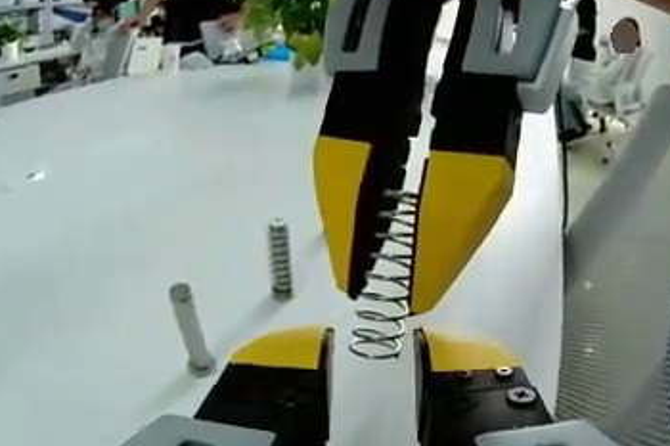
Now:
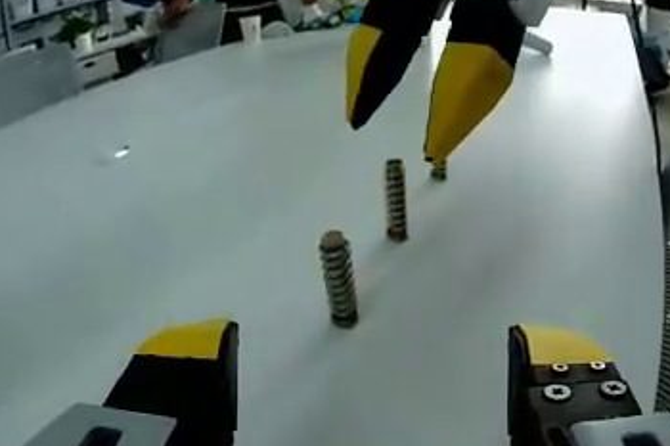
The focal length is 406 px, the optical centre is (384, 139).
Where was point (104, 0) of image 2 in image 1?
[36, 10]
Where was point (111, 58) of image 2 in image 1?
[35, 71]
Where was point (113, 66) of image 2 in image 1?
[36, 80]
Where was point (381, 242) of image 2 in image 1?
[267, 300]
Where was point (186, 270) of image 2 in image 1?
[78, 309]
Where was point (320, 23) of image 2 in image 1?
[239, 58]
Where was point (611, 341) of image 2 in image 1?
hidden
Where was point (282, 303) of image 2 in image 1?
[168, 351]
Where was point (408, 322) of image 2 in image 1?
hidden
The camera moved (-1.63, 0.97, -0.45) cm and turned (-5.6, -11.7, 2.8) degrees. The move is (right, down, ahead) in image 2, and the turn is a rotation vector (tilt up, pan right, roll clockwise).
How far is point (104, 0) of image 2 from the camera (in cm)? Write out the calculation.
Match in image 1: (36, 10)
Lens distortion: too large to triangulate
Depth by eye ≈ 379.0 cm
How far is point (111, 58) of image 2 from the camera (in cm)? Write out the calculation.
Match in image 1: (35, 71)
Lens distortion: too large to triangulate
Depth by eye ≈ 223.3 cm
